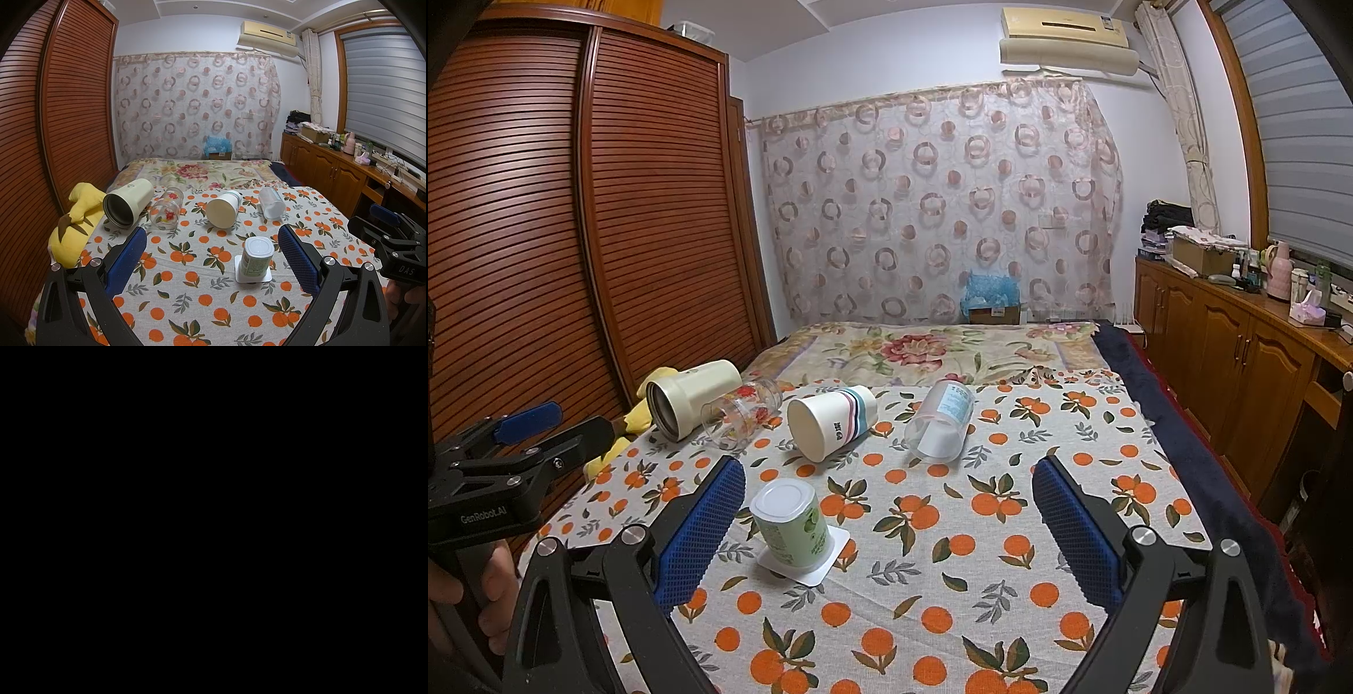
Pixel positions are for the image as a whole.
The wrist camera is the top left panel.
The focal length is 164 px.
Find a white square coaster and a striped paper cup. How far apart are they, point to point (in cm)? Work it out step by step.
White square coaster: at (242, 278), depth ≈ 23.4 cm
Striped paper cup: at (223, 209), depth ≈ 33.7 cm
Gap across the image ≈ 10.7 cm
Depth gap = 33.7 - 23.4 = 10.3 cm
Distance = sqrt(gap across the image^2 + depth gap^2) = sqrt(10.7^2 + 10.3^2) = 14.9 cm
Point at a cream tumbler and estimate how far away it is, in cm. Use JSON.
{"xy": [127, 205], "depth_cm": 30.0}
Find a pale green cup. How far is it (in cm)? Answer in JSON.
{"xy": [257, 255], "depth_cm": 21.3}
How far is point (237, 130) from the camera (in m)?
2.181
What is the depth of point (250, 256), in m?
0.215
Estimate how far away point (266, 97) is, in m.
1.982
